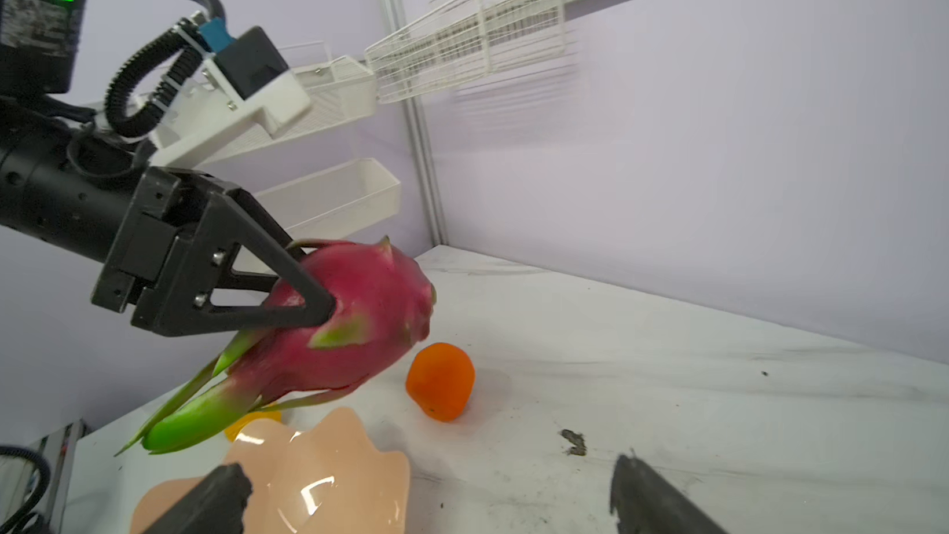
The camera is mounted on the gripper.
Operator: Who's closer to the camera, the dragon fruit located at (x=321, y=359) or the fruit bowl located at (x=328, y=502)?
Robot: The dragon fruit.
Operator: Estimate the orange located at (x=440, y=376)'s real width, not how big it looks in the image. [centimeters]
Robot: About 6.8 cm.
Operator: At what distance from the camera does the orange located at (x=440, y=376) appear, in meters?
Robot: About 0.410 m.
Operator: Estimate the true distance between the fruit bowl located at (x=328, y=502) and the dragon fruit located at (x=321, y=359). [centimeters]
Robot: About 20.9 cm.
